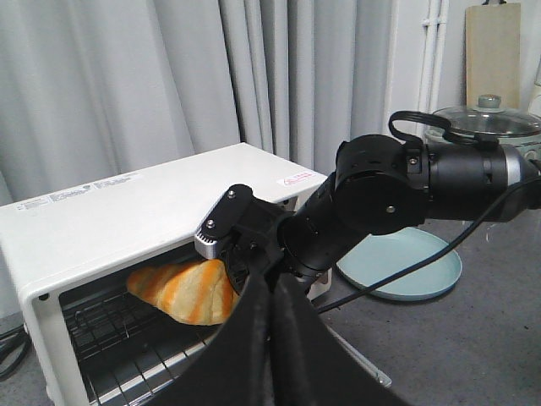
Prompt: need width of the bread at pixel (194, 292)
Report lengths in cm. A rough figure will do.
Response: ~7 cm.

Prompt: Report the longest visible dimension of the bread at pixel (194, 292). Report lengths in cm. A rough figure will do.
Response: ~11 cm.

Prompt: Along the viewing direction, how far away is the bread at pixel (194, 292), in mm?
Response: ~458 mm.

